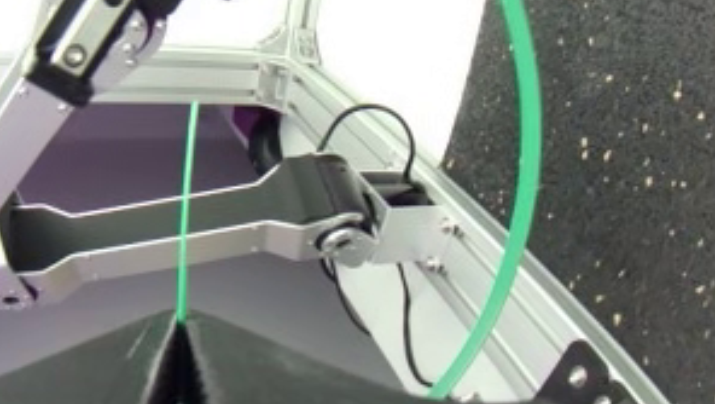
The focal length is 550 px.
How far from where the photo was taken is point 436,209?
0.47m

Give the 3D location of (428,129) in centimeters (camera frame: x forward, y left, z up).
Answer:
(55.4, -7.4, 7.1)

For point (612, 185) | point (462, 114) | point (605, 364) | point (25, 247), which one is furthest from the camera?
point (462, 114)

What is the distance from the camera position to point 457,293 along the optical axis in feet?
1.53

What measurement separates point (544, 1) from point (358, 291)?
421 millimetres

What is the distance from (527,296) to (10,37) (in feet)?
2.22

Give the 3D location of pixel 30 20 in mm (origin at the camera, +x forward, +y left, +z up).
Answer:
(597, 417, 242)

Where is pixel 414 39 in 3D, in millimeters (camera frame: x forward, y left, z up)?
(562, -66, 166)

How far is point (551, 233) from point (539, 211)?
2.0cm

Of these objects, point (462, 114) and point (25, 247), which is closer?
point (25, 247)

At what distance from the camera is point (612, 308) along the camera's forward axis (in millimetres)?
350

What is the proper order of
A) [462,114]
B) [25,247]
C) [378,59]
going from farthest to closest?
[378,59] → [462,114] → [25,247]

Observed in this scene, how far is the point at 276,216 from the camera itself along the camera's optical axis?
44.1 centimetres

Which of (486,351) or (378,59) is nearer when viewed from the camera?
(486,351)

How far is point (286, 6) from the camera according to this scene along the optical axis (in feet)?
2.50

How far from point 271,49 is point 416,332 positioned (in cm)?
43.4

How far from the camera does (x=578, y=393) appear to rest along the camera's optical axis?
0.33 m

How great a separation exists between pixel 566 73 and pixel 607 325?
17.7 centimetres

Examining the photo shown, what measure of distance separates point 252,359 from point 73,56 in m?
0.11

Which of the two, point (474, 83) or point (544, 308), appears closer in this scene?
point (544, 308)

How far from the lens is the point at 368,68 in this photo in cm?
64.8

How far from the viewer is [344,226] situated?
1.489 feet

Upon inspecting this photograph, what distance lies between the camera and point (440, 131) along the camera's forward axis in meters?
0.54
